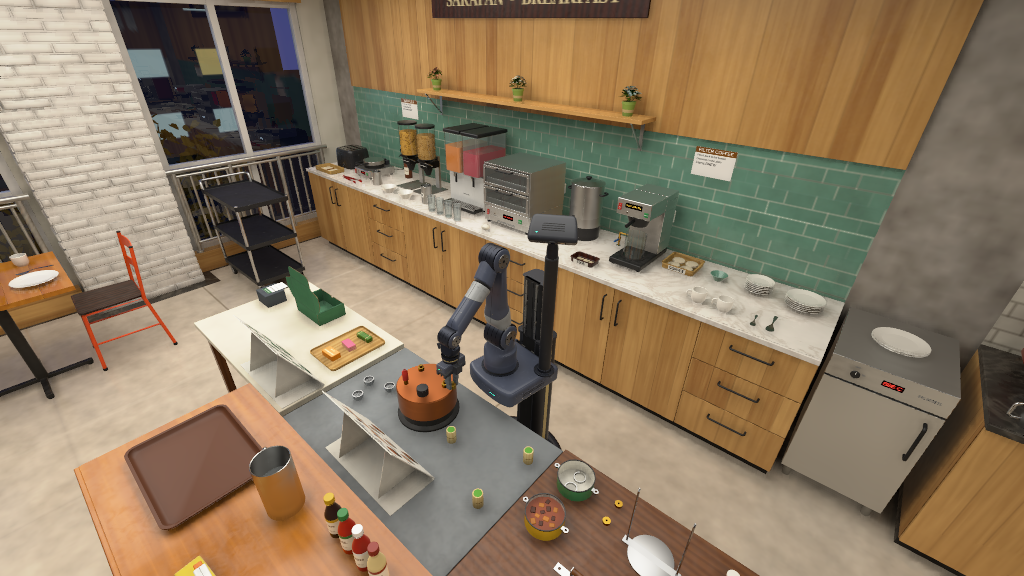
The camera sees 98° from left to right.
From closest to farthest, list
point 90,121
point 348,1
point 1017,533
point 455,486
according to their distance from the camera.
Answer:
point 455,486, point 1017,533, point 90,121, point 348,1

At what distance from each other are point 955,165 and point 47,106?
5.493 m

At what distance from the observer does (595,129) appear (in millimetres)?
3114

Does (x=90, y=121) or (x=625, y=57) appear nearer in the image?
(x=625, y=57)

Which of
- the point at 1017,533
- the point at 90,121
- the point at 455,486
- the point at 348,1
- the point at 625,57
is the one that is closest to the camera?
the point at 455,486

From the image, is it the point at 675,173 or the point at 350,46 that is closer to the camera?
the point at 675,173

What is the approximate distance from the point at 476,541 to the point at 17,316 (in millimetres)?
4459

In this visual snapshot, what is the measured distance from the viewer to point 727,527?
2.271 meters

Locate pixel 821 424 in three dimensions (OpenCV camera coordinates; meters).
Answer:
(1.571, 0.693, 2.265)

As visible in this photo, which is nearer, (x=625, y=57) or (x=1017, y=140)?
(x=1017, y=140)

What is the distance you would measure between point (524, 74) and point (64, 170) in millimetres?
3524

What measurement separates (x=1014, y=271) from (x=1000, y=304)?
0.553ft

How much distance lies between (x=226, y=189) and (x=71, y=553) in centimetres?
301.8

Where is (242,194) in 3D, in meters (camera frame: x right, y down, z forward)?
(-2.425, -0.841, 4.015)

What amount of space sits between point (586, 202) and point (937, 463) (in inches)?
88.37

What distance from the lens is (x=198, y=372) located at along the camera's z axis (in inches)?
126.33

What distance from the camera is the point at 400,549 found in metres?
1.275

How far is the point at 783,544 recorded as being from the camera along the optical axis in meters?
2.200

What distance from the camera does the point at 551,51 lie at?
3.094 meters

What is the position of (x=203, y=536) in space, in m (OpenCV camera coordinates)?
(-0.897, 0.722, 1.297)

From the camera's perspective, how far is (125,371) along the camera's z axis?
320.4 cm

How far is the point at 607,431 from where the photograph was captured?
9.198 ft

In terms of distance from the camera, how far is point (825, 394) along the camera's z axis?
219.8 centimetres
